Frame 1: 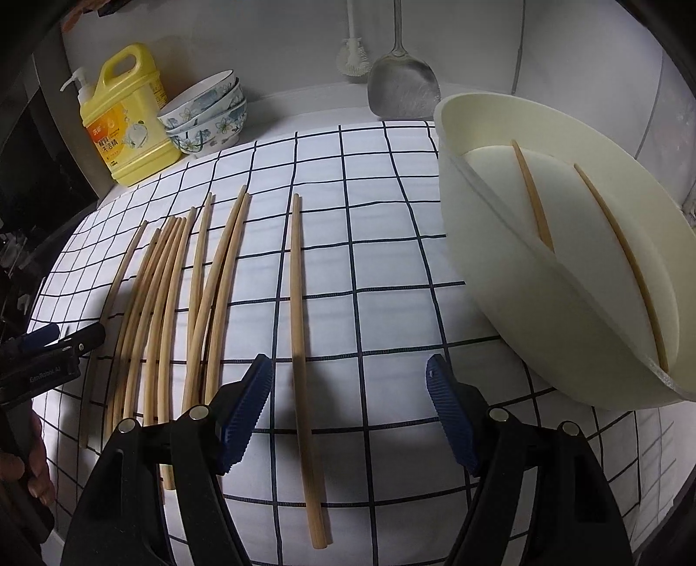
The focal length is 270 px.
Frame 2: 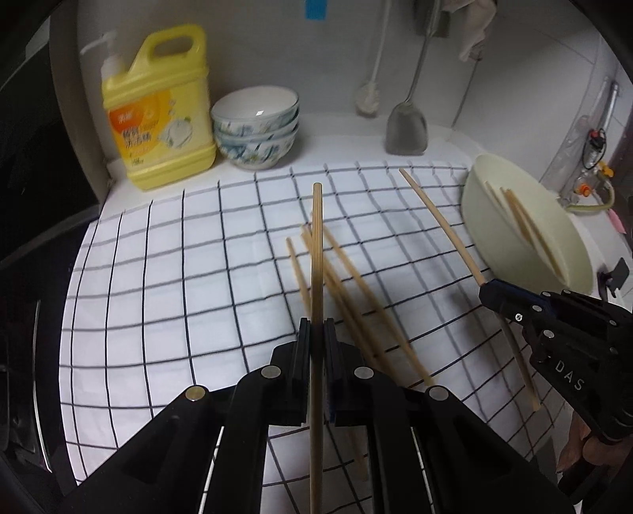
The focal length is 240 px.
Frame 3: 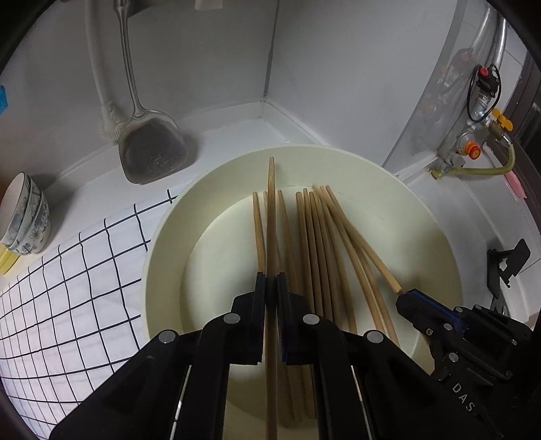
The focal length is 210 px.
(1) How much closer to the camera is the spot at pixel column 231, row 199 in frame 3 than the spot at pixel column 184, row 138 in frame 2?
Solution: 3.5 centimeters.
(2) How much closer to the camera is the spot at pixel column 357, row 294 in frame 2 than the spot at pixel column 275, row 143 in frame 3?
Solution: 11.1 centimeters.
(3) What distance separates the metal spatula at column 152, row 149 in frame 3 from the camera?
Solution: Approximately 22.3 centimeters.
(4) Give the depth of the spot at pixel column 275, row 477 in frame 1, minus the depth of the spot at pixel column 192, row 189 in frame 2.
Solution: -16.1 centimeters.
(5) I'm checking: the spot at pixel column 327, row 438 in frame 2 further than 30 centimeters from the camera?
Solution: Nope.
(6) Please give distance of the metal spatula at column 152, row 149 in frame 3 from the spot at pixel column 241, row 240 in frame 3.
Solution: Approximately 16.8 centimeters.
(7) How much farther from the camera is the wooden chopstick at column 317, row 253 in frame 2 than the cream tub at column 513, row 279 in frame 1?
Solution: 5.8 centimeters.
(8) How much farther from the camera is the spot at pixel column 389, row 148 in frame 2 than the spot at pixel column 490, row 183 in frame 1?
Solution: 20.9 centimeters.
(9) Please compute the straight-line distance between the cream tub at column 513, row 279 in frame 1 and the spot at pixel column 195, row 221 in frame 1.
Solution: Approximately 25.2 centimeters.
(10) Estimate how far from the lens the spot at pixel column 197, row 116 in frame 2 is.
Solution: Approximately 23.8 centimeters.
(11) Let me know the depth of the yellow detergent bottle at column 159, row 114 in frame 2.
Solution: Approximately 20.3 centimeters.
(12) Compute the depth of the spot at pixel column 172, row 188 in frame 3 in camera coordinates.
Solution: Approximately 23.2 centimeters.
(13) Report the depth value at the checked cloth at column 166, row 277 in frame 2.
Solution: Approximately 21.1 centimeters.
